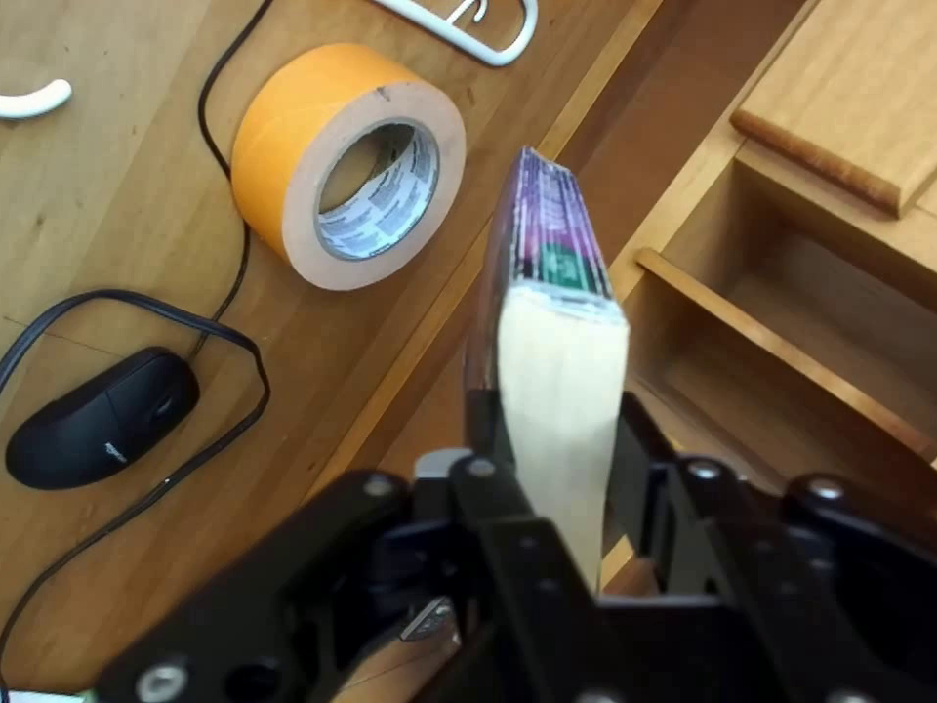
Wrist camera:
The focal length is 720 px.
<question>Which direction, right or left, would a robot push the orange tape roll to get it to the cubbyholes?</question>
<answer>right</answer>
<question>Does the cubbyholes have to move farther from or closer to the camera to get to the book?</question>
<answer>closer</answer>
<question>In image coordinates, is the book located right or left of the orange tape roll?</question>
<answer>right</answer>
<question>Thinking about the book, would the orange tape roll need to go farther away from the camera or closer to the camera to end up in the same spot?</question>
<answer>closer</answer>
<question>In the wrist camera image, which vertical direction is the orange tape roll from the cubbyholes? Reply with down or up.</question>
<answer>up</answer>
